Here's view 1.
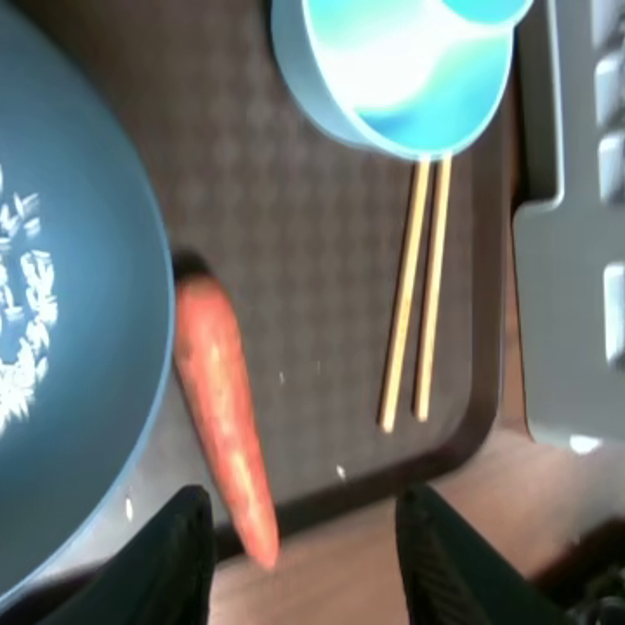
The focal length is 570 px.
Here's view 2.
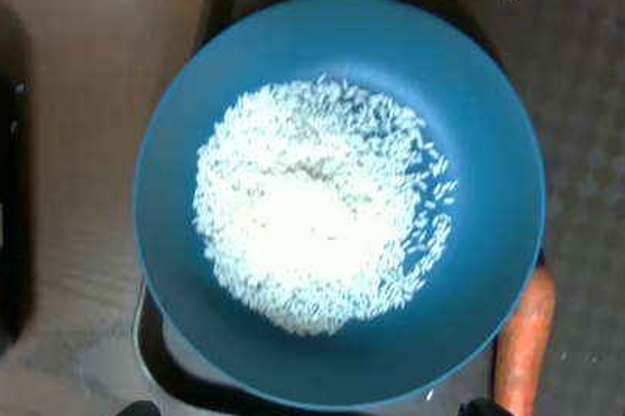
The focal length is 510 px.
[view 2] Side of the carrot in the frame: right.
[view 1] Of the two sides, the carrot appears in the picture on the left.
